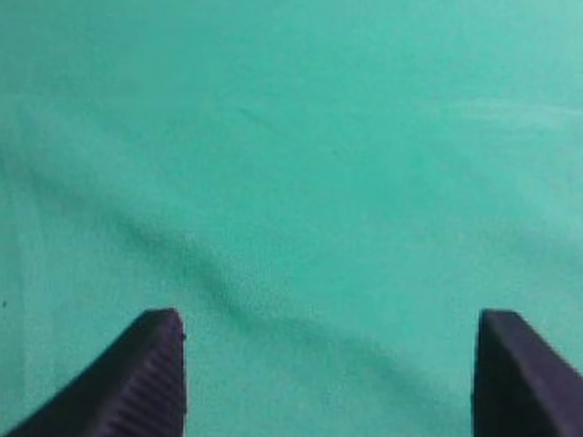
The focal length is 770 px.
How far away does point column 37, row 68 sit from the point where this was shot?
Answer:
350 millimetres.
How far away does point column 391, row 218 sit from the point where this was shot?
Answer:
289 millimetres.
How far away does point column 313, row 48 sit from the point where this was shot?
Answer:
372 millimetres.
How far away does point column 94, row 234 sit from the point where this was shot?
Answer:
278 millimetres.
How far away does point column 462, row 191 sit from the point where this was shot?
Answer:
300 millimetres.
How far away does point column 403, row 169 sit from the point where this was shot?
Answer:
309 millimetres.
